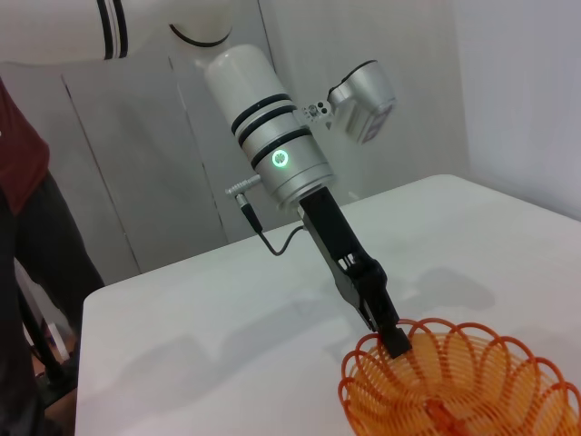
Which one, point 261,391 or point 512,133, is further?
point 512,133

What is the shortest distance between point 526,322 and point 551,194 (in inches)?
11.28

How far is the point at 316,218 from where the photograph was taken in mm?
408

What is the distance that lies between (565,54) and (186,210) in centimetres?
174.5

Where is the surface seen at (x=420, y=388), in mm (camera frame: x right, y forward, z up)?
(95, 423, -129)

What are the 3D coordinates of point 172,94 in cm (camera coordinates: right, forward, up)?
(-45.2, 201.7, 45.6)

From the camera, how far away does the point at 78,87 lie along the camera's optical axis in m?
1.94

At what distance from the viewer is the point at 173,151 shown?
6.892ft

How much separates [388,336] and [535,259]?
0.886 feet

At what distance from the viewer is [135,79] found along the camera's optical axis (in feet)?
6.46

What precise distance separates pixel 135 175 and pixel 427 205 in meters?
1.55

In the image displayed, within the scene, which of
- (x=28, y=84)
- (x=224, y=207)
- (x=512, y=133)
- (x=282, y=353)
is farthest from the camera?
(x=224, y=207)

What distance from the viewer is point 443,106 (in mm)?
937

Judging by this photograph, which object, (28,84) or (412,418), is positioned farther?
(28,84)

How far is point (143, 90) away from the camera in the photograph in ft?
6.53

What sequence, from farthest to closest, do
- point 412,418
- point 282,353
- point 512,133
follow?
point 512,133 → point 282,353 → point 412,418

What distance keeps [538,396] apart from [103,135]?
6.294ft

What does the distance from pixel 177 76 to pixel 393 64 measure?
3.725 ft

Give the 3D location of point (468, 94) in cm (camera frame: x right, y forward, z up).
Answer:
(26.3, 84.7, 19.1)

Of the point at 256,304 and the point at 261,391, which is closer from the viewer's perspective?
the point at 261,391

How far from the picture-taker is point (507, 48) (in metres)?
0.73

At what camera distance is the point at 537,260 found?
0.60m

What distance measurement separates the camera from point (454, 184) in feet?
2.78
